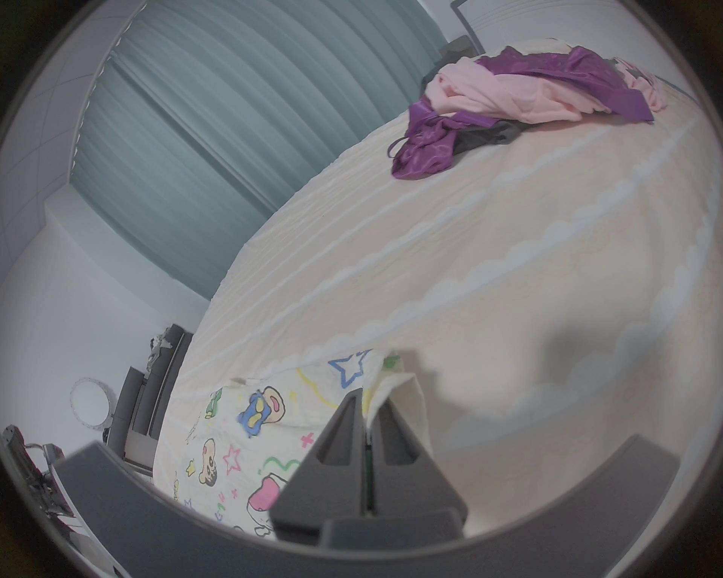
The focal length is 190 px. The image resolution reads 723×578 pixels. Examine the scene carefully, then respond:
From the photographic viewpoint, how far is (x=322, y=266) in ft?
0.81

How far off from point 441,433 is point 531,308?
0.08 meters

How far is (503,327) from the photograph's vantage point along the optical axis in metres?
0.09

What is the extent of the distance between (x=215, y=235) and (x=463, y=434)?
200.9 centimetres

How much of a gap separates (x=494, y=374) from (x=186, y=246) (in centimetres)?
228.7

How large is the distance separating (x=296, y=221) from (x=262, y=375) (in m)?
0.45

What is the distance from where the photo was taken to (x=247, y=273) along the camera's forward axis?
566 millimetres

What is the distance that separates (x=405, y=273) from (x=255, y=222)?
167.1 cm

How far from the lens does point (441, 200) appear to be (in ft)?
0.58

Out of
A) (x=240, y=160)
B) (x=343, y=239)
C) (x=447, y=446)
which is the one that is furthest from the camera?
(x=240, y=160)

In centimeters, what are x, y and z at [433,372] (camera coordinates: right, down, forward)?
(3.9, 4.4, 9.7)

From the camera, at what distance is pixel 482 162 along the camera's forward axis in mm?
169

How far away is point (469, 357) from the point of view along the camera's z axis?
0.293 ft

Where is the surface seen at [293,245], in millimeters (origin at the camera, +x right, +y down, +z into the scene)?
(-139, -92, 389)

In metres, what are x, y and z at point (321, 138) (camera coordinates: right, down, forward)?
(-0.265, -1.012, 1.089)

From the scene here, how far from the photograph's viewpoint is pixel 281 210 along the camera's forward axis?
94.8 cm

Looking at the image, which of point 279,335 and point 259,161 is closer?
point 279,335

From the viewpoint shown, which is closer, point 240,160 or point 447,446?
point 447,446

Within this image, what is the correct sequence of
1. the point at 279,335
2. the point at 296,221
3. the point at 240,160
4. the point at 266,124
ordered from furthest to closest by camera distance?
the point at 240,160
the point at 266,124
the point at 296,221
the point at 279,335

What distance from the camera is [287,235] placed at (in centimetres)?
49.3

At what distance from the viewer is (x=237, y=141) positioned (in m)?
1.00

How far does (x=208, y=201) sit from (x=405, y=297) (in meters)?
1.84

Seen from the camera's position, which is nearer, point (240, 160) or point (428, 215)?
point (428, 215)
